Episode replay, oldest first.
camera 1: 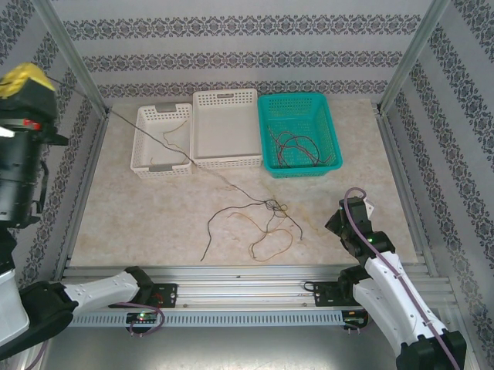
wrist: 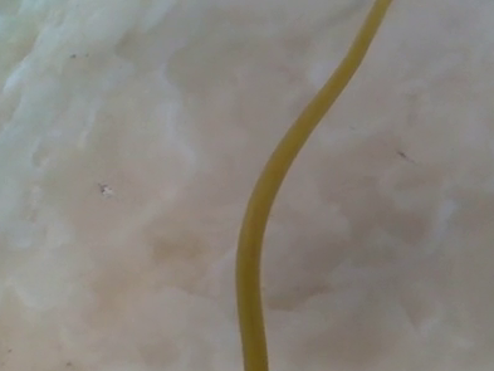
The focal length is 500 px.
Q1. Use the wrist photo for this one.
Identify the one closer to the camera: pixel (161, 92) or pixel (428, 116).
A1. pixel (428, 116)

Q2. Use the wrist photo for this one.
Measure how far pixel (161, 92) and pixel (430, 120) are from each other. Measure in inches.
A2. 3.8 in

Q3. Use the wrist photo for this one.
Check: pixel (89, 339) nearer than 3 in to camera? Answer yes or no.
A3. no

